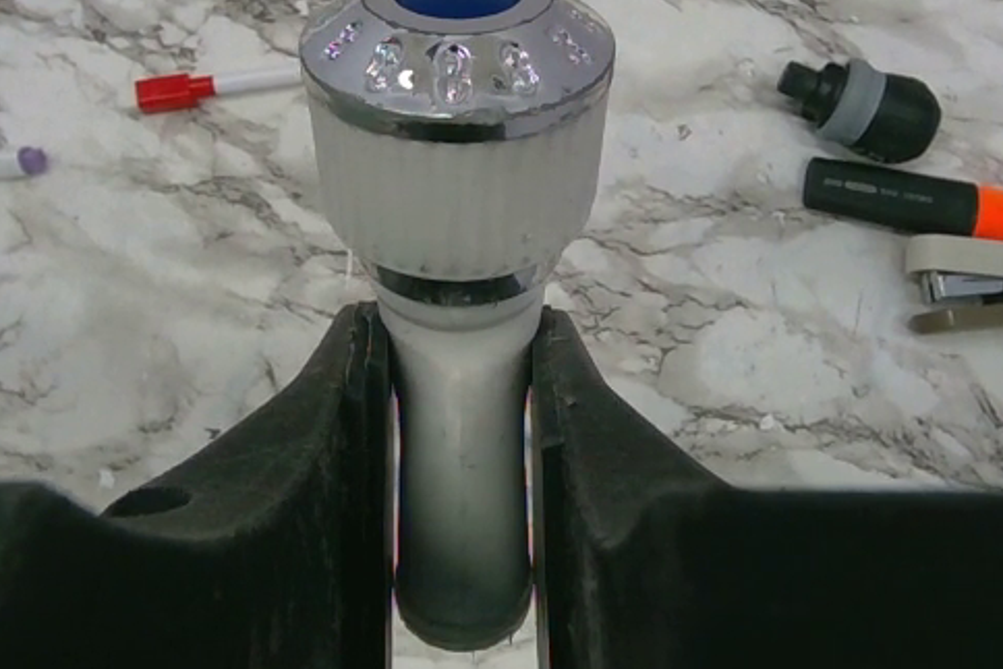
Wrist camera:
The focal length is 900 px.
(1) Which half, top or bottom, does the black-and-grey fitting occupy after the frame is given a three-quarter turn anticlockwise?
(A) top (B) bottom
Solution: (B) bottom
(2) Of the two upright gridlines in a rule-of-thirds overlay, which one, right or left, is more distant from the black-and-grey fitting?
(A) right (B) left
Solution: (B) left
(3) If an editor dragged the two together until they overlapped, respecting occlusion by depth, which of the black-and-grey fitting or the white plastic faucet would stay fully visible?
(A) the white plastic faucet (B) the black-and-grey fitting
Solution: (A) the white plastic faucet
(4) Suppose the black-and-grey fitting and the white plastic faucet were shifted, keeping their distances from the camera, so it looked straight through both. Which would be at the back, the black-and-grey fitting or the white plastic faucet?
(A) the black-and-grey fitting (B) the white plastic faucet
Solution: (A) the black-and-grey fitting
